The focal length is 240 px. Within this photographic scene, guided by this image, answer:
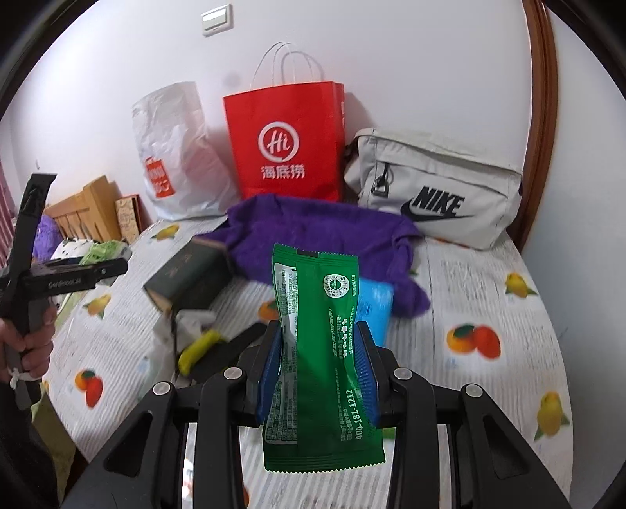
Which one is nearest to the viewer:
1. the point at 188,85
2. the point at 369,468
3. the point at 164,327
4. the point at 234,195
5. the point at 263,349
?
the point at 263,349

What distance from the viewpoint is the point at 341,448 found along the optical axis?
80mm

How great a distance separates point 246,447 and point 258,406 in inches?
7.14

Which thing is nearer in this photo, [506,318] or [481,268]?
[506,318]

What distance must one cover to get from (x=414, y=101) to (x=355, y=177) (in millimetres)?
241

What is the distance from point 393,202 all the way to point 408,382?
15.50 inches

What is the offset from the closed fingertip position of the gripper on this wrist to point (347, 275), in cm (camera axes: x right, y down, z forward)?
(1.5, -3.1, 0.3)

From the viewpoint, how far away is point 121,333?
27.7cm

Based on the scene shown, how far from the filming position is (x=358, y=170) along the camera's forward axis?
17.72 inches

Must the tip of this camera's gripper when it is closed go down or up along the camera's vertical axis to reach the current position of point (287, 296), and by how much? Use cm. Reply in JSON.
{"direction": "up", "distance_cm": 2.1}

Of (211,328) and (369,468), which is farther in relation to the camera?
(211,328)

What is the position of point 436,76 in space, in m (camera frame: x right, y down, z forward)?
(0.263, -0.422, 0.360)

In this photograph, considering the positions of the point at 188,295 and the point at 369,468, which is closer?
the point at 369,468

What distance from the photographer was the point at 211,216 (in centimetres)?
53.1

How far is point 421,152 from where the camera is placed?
1.191 feet

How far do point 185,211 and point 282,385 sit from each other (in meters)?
0.526

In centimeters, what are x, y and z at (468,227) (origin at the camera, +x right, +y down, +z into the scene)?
(27.6, -7.1, 37.7)

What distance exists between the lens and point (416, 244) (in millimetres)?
409

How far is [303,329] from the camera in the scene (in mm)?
111

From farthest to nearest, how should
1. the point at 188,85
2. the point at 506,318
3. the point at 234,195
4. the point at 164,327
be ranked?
the point at 234,195 → the point at 188,85 → the point at 506,318 → the point at 164,327

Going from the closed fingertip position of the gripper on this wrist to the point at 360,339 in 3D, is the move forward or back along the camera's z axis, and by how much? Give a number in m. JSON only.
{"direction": "back", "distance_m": 0.029}

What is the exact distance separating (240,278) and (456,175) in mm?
411

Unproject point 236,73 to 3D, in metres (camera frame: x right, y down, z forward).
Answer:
(-0.202, -0.480, 0.429)

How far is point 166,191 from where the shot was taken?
0.449 meters

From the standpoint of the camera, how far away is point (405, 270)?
0.319 m

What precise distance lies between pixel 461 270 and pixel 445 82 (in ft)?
1.378

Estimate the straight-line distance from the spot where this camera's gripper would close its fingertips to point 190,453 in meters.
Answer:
0.198
